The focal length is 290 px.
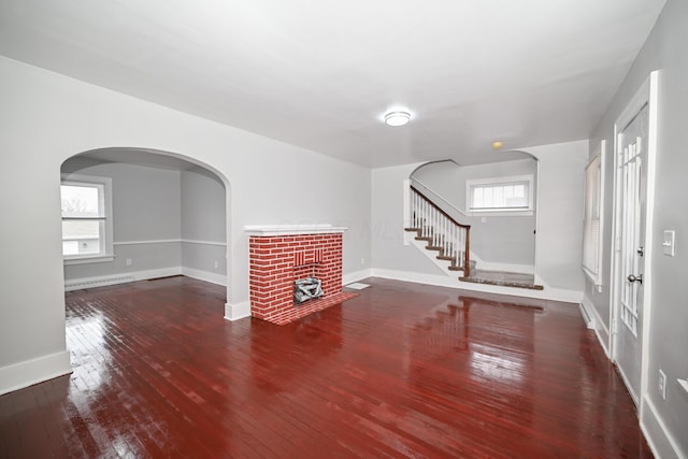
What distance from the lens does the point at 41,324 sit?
7.90 ft

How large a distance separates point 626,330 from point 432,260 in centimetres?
360

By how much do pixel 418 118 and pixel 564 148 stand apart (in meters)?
2.85

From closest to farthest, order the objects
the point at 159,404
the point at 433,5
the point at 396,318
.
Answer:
the point at 433,5 → the point at 159,404 → the point at 396,318

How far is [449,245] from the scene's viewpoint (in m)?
5.97

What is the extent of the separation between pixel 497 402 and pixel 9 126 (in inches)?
167

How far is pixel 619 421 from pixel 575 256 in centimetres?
340

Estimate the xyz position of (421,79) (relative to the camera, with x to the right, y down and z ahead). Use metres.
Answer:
(0.68, -1.32, 2.51)

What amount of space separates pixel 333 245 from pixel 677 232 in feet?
13.5

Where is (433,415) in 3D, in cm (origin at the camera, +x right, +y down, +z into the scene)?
(60, 125, 193)

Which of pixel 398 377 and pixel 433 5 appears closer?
pixel 433 5

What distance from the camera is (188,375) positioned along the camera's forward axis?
2430mm

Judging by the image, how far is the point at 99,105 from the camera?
2.71 meters

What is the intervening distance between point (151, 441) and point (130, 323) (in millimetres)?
2532

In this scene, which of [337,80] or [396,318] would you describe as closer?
[337,80]

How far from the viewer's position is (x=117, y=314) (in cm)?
400

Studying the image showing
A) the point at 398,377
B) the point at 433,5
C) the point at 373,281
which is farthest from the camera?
the point at 373,281

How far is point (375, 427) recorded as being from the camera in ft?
5.94

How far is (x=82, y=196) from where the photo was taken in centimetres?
560

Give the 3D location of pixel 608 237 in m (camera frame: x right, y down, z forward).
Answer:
(2.63, 0.07, 2.85)

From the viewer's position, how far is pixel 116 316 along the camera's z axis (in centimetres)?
391

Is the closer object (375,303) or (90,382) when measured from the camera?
(90,382)

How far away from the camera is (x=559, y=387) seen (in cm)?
227
